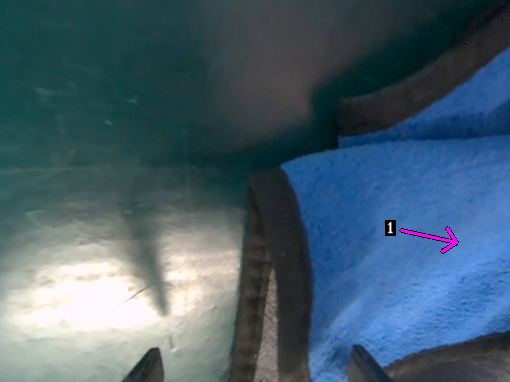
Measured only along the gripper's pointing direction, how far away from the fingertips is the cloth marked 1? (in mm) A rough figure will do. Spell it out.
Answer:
Twenty-one millimetres.
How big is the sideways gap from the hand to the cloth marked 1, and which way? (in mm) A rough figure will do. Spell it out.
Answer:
Right: seventy-one millimetres.
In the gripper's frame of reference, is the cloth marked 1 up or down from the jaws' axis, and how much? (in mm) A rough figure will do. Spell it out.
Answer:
Up: thirty-five millimetres.
